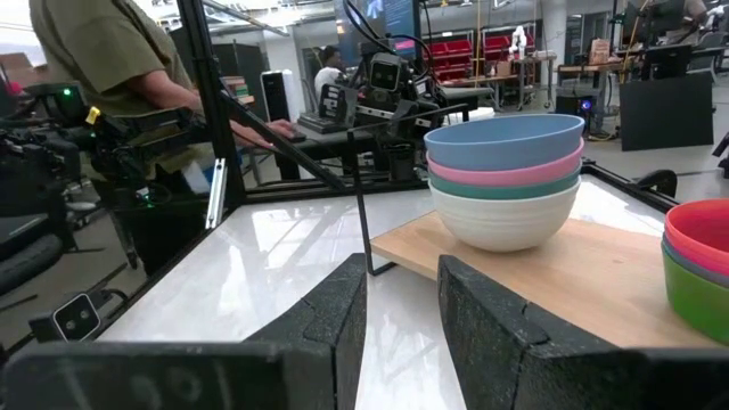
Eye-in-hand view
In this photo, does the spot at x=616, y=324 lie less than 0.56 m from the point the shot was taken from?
yes
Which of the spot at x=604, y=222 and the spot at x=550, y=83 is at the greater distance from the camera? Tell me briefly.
That's the spot at x=550, y=83.
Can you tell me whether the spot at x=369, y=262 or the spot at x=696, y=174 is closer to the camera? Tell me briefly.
Going with the spot at x=369, y=262.
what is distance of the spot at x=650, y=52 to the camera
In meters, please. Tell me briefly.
Roughly 4.44 m from the viewpoint.
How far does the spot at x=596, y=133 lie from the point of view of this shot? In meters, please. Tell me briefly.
Somewhere near 4.89 m.
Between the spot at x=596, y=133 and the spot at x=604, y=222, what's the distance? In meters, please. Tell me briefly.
Roughly 5.24 m.
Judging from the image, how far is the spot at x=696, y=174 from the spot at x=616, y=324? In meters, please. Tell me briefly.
It comes to 4.07 m.
